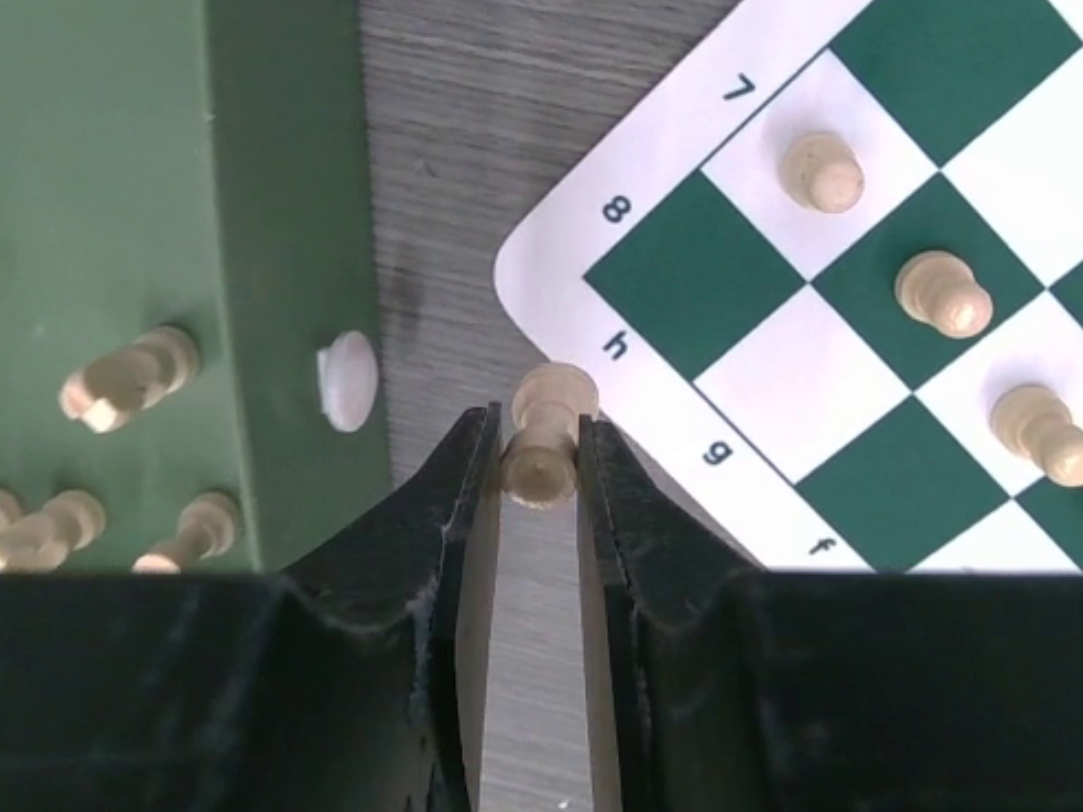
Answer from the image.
open gripper how much for the small cream wooden pawn @ 106,392? -> Approximately 1.5 cm
Estimate the distance from the camera to the board @ 1018,18. -> Approximately 17.6 cm
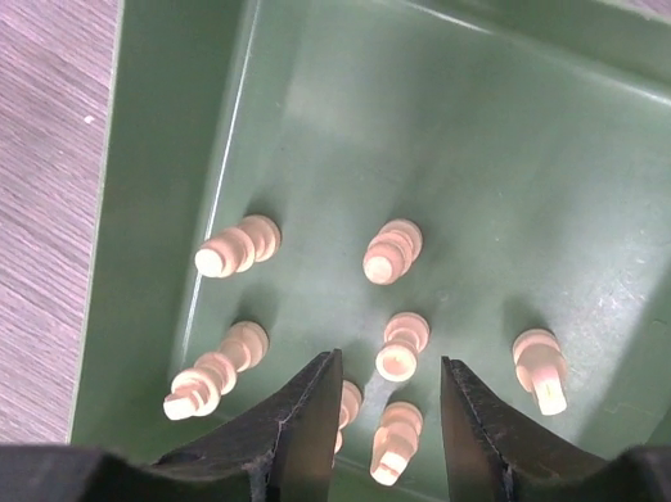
Estimate the distance from the camera to the green tray @ 594,161. -> Approximately 16.3 cm
